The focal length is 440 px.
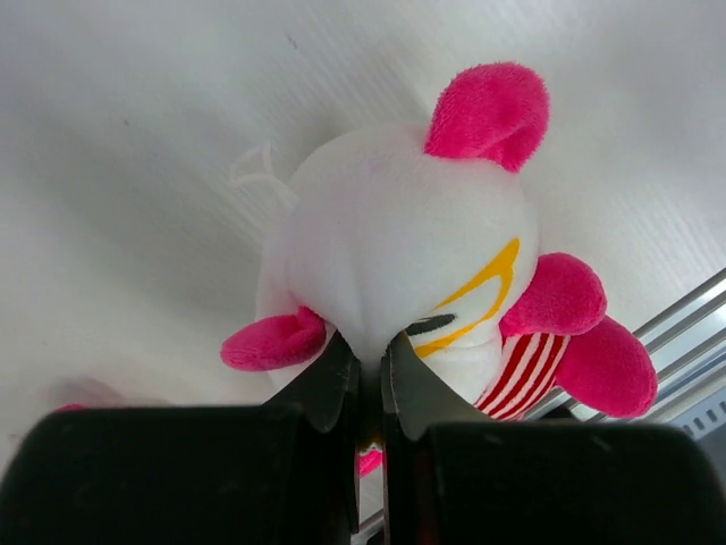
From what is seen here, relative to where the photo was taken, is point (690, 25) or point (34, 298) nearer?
point (690, 25)

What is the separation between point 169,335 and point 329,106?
158 mm

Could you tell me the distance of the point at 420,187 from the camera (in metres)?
0.12

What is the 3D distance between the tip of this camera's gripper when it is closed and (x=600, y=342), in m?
0.11

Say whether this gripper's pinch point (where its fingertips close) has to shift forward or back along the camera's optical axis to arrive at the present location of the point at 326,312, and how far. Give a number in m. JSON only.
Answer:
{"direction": "back", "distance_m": 0.027}

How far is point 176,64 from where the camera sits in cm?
19.6

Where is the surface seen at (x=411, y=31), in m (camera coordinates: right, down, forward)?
(0.019, -0.110, 0.201)

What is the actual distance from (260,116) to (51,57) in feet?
0.29

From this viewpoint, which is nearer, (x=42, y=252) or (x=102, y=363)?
(x=42, y=252)

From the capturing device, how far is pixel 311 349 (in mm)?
132

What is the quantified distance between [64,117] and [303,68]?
4.38 inches

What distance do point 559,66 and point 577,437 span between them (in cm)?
22.9

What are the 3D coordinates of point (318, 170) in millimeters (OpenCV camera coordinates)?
(-15, -30, 131)

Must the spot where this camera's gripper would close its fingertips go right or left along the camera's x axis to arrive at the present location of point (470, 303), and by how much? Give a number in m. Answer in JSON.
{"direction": "right", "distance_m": 0.030}

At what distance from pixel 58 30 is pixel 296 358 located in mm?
176

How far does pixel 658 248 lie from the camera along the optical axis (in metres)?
0.27

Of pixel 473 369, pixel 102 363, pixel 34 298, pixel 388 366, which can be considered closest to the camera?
pixel 388 366

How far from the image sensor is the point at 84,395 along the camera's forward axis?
26.8 centimetres

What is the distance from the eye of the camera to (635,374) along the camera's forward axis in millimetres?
186

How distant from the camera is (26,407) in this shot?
0.27 meters

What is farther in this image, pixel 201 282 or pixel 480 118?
pixel 201 282

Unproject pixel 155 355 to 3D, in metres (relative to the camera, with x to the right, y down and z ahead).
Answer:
(-0.126, 0.049, 0.262)

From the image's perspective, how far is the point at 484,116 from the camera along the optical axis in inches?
4.48

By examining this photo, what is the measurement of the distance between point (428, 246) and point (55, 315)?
0.23m

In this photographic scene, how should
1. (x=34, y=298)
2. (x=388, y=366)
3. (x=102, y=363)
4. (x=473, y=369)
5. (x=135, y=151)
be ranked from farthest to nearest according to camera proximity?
(x=102, y=363) > (x=34, y=298) > (x=135, y=151) > (x=473, y=369) > (x=388, y=366)

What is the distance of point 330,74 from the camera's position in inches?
8.07

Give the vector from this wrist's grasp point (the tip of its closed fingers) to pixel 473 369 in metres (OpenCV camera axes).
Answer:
(0.037, 0.016, 0.012)
